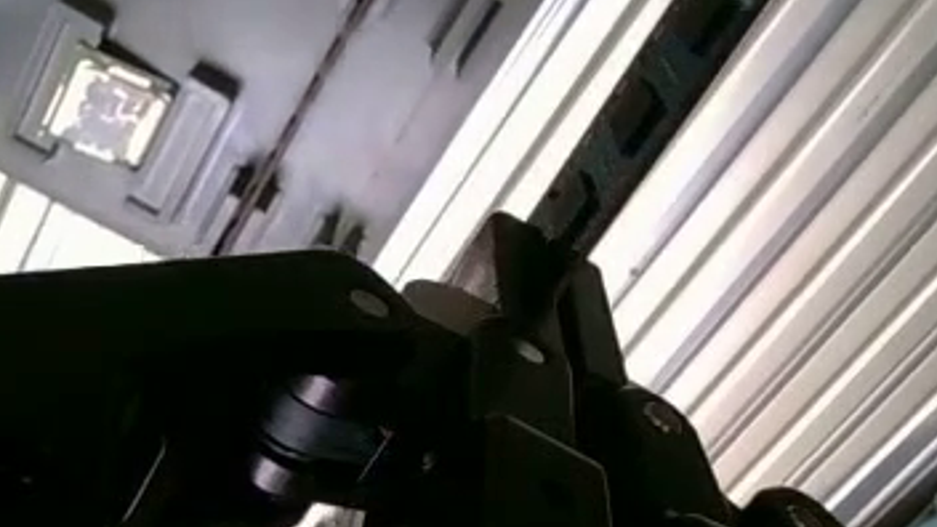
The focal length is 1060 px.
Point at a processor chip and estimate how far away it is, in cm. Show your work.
Pixel: (107, 105)
Edge pixels: (56, 87), (159, 131)
Span in pixels = √((159 - 56)² + (131 - 87)²) = 112 px
Actual span ≈ 3.6 cm
Depth = focal length · actual span / span in pixels = 1060 · 3.6 / 112 = 34.1 cm
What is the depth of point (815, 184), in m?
0.390
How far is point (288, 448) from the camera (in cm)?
10.4
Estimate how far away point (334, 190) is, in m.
0.384
